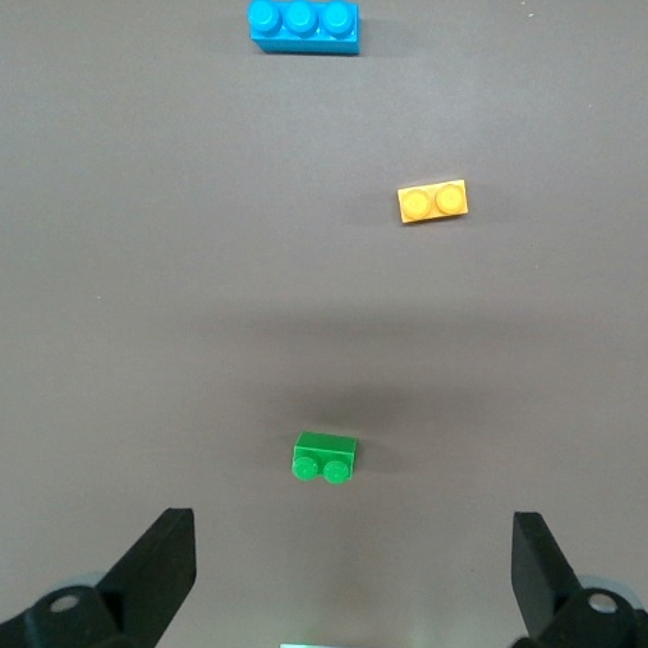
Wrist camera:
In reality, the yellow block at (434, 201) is 3 cm wide.
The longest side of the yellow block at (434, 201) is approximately 6 cm.
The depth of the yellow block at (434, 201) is 51 cm.
